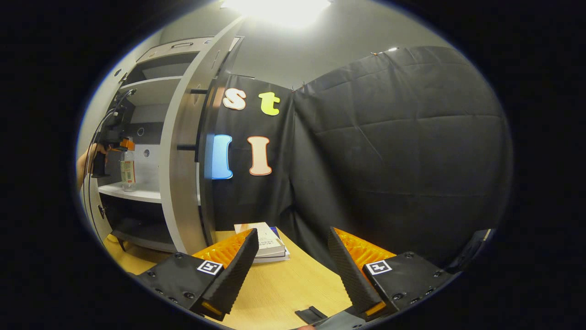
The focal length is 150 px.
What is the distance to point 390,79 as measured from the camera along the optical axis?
1.728 feet

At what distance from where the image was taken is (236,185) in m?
0.85

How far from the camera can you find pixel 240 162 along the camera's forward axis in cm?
88.2

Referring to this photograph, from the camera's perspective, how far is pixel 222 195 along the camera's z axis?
786mm

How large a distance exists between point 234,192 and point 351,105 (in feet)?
3.06

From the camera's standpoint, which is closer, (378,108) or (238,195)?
(378,108)

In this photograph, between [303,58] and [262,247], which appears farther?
[303,58]

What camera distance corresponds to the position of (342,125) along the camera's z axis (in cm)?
80.3

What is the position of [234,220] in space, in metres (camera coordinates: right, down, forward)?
(-0.381, 0.380, 0.832)

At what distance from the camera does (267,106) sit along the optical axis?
1074 mm

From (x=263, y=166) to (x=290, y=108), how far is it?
65.4 centimetres

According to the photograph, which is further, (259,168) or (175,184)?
(259,168)

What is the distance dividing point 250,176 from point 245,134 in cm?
32.8

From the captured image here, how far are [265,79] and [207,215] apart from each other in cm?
148.8

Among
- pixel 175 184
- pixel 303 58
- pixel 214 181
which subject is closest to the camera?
pixel 175 184

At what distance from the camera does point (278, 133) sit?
111.8 cm

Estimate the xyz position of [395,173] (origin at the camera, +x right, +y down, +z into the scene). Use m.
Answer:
(0.480, 0.030, 0.568)

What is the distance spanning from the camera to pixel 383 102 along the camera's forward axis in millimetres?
589

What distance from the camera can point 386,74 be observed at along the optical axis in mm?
536

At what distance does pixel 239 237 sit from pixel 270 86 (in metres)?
1.36

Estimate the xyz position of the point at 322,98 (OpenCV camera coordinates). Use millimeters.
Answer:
(210, -576, 934)

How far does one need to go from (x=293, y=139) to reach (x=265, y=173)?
37.9 centimetres

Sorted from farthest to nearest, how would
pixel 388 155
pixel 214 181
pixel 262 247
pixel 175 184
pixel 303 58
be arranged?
pixel 303 58, pixel 214 181, pixel 388 155, pixel 262 247, pixel 175 184
